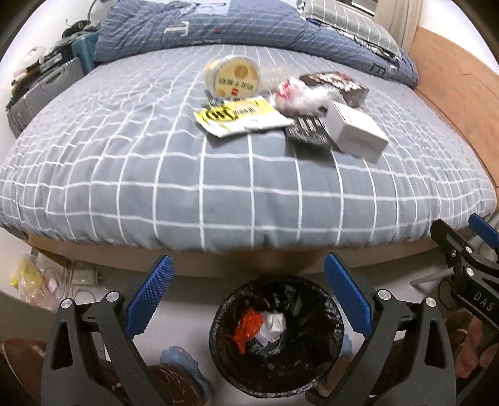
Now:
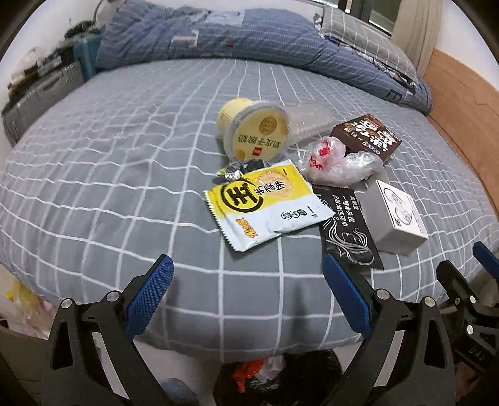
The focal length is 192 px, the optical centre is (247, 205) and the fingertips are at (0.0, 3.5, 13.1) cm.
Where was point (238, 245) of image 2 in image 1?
[216, 133]
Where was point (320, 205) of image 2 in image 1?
[283, 118]
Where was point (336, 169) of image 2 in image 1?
[298, 98]
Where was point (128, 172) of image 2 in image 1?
[136, 114]
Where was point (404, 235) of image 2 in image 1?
[358, 132]
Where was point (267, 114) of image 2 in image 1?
[239, 63]
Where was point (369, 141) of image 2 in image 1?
[331, 84]
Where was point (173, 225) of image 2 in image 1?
[169, 133]
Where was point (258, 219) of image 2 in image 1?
[232, 124]
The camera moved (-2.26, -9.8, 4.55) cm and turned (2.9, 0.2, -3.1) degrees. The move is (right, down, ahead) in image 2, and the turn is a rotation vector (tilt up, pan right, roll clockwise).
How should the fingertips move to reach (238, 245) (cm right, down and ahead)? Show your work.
Same point in image 1: (216, 133)
Lens distortion: small
Corrected for the turn = (216, 133) rotated by (-2.9, -0.2, 3.1) degrees = (219, 142)
Disparity in y = 142 - 245 = -103 px
Pixels from centre = 142 - 205 = -63 px
Depth = (focal length × move down - pixels from centre × move ahead) / disparity = (192 × (-9.8) - (-63) × 4.55) / (-103) = (-1881.6 - (-286.65)) / (-103) = -1594.95 / (-103) = 15.5 cm
Right of the camera = (x - centre x) × depth / focal length = (238 - 247) × 15.5 / 192 = -0.7 cm
Down from the camera = (y - centre y) × depth / focal length = (245 - 205) × 15.5 / 192 = 3.2 cm
From the fingertips = (right, down, depth) - fingertips = (-0.7, 3.2, 15.5) - (0.0, 3.5, 13.1) = (-0.7, -0.3, 2.4) cm
Would the fingertips close on that exact spot? no
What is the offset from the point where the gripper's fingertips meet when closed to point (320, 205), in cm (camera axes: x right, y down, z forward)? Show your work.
Same point in image 1: (283, 118)
Lens distortion: too large to triangulate
Depth by eye ≈ 19.0 cm
Right of the camera ≈ 7.5 cm
Down from the camera ≈ 0.0 cm
From the fingertips = (right, down, depth) - fingertips = (7.5, 0.0, 19.0) - (0.0, 3.5, 13.1) = (7.5, -3.5, 5.9) cm
Would the fingertips close on that exact spot? no
